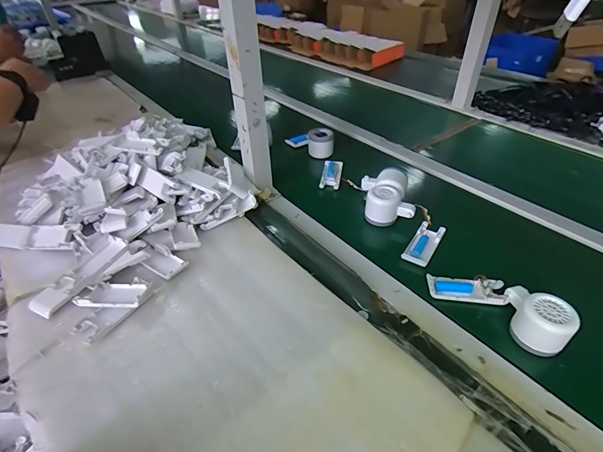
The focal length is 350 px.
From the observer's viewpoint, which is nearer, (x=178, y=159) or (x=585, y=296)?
(x=585, y=296)

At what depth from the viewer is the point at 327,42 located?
1461mm

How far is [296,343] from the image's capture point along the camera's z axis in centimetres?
42.6

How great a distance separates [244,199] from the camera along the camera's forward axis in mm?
621

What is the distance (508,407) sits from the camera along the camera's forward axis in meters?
0.370

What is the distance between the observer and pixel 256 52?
1.797 feet

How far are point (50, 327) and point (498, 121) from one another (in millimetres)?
1065

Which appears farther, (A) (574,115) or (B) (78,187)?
(A) (574,115)

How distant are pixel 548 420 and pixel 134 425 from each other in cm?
42.4

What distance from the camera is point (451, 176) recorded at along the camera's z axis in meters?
0.711

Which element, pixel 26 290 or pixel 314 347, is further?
pixel 26 290

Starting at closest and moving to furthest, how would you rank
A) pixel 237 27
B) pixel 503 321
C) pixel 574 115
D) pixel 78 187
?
pixel 503 321 → pixel 237 27 → pixel 78 187 → pixel 574 115

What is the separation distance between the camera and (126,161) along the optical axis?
643mm

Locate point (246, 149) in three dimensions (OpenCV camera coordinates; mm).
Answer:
(-100, -139, 636)

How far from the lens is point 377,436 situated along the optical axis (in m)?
0.353

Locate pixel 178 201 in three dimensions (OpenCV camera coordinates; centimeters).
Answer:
(-21.2, -4.3, 60.1)

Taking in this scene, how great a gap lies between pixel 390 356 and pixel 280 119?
715 mm

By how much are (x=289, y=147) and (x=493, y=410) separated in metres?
0.660

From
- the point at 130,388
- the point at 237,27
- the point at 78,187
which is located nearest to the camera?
the point at 130,388

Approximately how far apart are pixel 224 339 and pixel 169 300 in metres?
0.111

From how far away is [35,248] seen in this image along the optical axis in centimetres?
54.4

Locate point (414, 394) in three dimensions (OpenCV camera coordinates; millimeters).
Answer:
(124, 185, 383)
